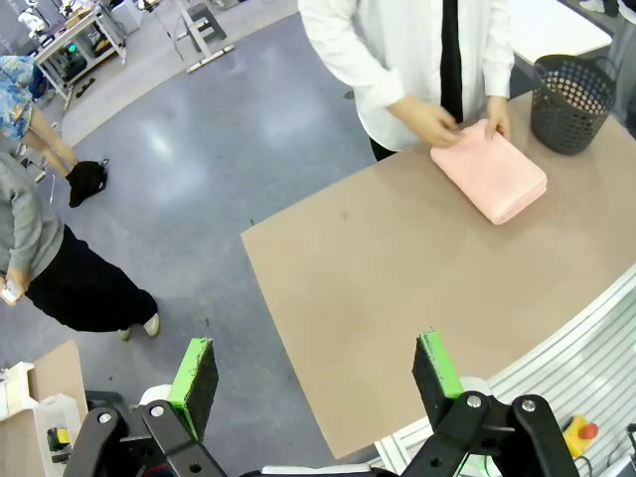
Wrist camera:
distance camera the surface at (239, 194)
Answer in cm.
213.5 cm

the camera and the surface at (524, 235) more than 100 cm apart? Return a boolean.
false

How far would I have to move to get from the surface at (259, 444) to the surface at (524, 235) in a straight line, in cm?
140.1 cm

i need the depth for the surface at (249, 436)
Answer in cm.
149.5 cm

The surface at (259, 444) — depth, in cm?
146.9 cm

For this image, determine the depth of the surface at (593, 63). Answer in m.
0.680 m

